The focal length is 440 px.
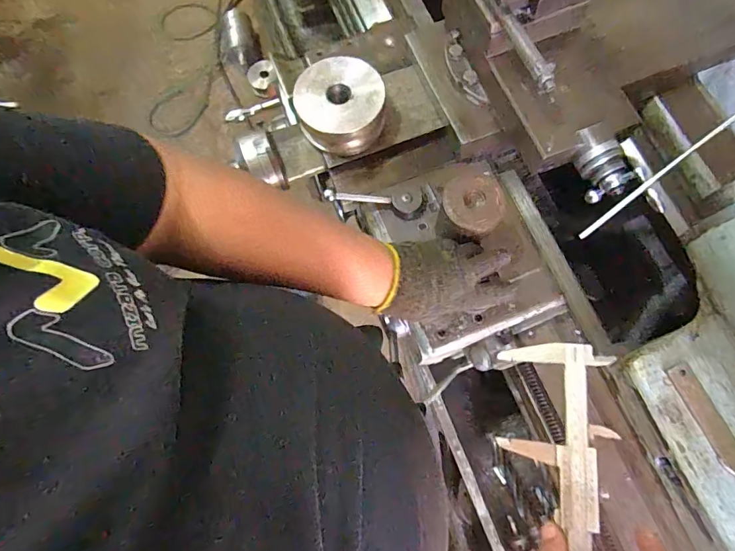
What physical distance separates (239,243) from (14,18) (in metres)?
2.019

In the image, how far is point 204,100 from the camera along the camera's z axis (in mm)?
1608

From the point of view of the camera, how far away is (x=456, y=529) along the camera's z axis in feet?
3.755

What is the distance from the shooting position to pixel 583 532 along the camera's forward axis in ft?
1.011

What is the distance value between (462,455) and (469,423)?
87 mm

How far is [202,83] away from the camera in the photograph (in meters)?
1.592

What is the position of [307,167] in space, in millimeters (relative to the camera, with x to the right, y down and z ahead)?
(-89, -165, 660)

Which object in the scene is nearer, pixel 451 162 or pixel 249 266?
pixel 249 266

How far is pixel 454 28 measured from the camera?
60.8 cm

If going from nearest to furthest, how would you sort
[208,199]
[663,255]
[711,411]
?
[208,199] → [711,411] → [663,255]

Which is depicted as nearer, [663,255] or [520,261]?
[520,261]

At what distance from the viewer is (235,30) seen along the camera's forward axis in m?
1.561

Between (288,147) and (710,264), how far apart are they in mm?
545

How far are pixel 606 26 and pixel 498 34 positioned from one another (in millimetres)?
273

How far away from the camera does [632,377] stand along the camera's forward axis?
20.48 inches

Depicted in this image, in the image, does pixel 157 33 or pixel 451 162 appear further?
pixel 157 33

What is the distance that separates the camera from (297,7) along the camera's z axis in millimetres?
1104

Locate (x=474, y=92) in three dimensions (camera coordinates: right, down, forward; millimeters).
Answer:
(153, -261, 603)

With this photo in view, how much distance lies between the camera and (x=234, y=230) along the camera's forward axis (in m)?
0.373

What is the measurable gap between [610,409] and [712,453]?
119mm

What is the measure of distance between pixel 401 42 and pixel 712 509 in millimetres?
754

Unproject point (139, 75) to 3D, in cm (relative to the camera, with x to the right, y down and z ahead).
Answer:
(-84.6, -75.1, 164.5)

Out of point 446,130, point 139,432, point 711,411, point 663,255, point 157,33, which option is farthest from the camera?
point 157,33
